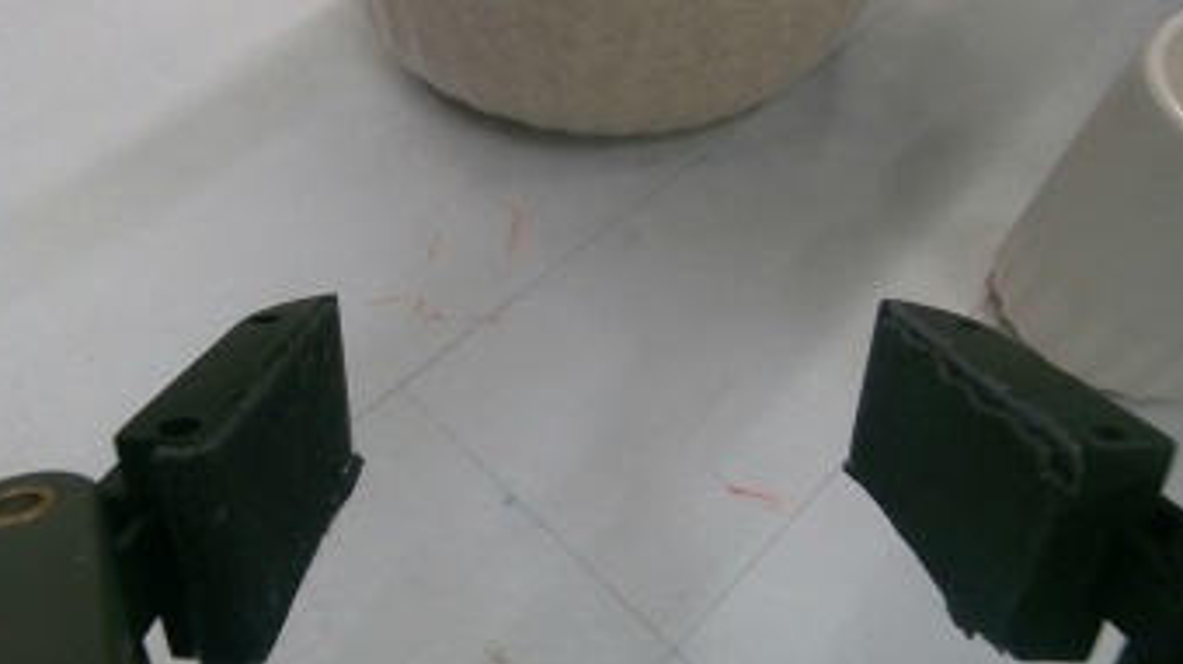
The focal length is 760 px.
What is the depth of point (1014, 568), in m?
0.08
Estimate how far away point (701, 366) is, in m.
0.20
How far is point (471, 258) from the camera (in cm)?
21.4
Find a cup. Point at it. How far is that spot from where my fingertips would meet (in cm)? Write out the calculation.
Where the fingertips would meet: pixel (586, 384), depth ≈ 10.8 cm
Cup: pixel (1167, 210), depth ≈ 14.9 cm
Ahead = object depth − fingertip depth = 14.9 − 10.8 = 4.1 cm
Right of the fingertips ≈ 11.7 cm
Down from the fingertips ≈ -3.7 cm
Total distance = √(ahead² + right² + down²) = √(4.1² + 11.7² + (-3.7)²) = 12.9 cm
